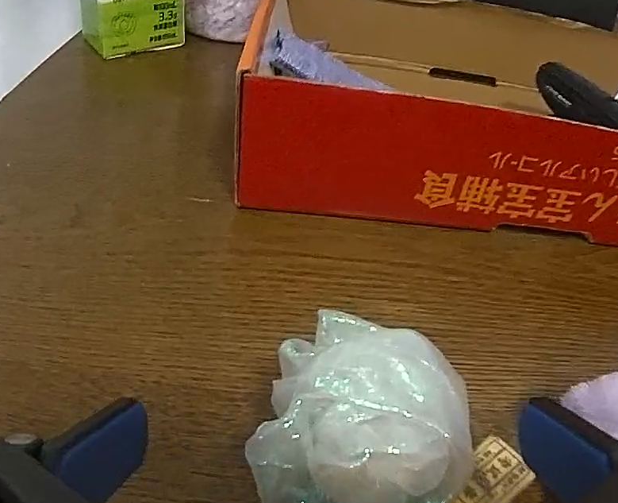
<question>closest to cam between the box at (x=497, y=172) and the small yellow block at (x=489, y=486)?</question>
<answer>Of the box at (x=497, y=172) and the small yellow block at (x=489, y=486), the one in front from the camera's view is the small yellow block.</answer>
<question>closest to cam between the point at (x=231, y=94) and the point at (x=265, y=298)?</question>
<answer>Of the point at (x=231, y=94) and the point at (x=265, y=298), the one in front from the camera's view is the point at (x=265, y=298).</answer>
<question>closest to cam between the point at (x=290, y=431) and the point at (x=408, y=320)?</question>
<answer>Of the point at (x=290, y=431) and the point at (x=408, y=320), the one in front from the camera's view is the point at (x=290, y=431).</answer>
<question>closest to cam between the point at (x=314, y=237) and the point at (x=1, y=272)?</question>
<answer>Of the point at (x=314, y=237) and the point at (x=1, y=272), the one in front from the camera's view is the point at (x=1, y=272).</answer>
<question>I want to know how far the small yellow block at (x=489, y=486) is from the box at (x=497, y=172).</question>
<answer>In the real scene, the small yellow block at (x=489, y=486) and the box at (x=497, y=172) are separated by 15.4 cm, point to point.</answer>
